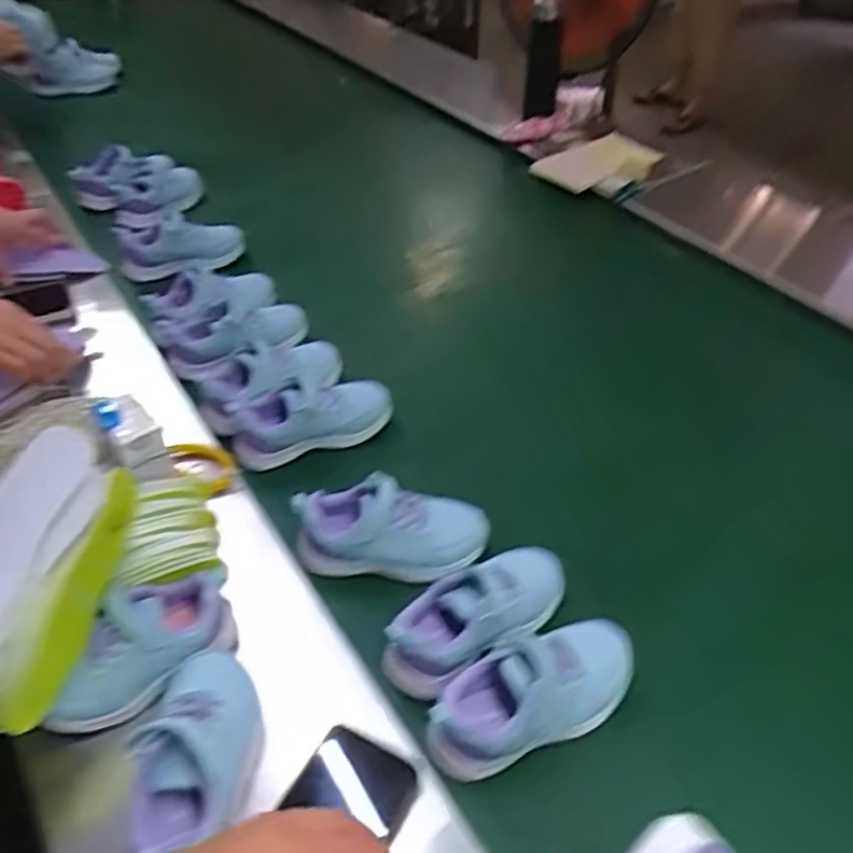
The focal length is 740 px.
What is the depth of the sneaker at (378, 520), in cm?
68.3
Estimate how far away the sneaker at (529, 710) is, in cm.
56.8
